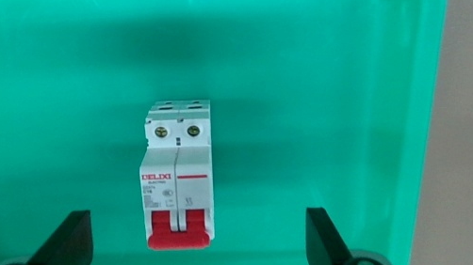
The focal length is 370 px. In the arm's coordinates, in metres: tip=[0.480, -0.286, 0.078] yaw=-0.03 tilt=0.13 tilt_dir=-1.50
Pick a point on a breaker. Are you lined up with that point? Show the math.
Breaker: at (179, 165)
Going straight down, the gripper lands at: (200, 190)
Offset right in the image ≈ -0.010 m
Offset up in the image ≈ 0.012 m
Image right, in the arm's axes = (cos(yaw), sin(yaw)) = (cos(-0.03), sin(-0.03)) = (1.000, -0.030)
Image up, in the arm's axes = (-sin(yaw), cos(yaw)) = (0.030, 1.000)
Move = offset right × image right + offset up × image up = -0.010 × (1.000, -0.030) + 0.012 × (0.030, 1.000) = (-0.010, 0.012) m
Goal = tip + move = (0.480, -0.286) + (-0.010, 0.012) = (0.470, -0.274) m
Length of the move = √((-0.010)² + 0.012²) = 0.016 m
Lined up (within 0.02 m)? 0.016 < 0.02, so yes
